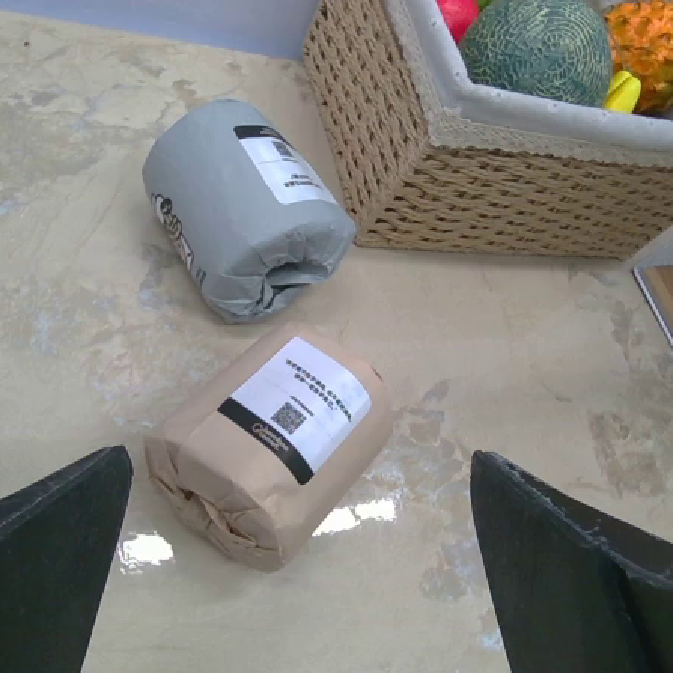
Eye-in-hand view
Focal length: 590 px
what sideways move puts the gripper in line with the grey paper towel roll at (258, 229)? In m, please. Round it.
0.04 m left
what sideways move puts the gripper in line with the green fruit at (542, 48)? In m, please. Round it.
0.16 m right
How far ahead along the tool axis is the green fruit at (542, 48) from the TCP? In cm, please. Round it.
35 cm
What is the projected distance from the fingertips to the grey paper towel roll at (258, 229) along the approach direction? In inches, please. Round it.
9 in
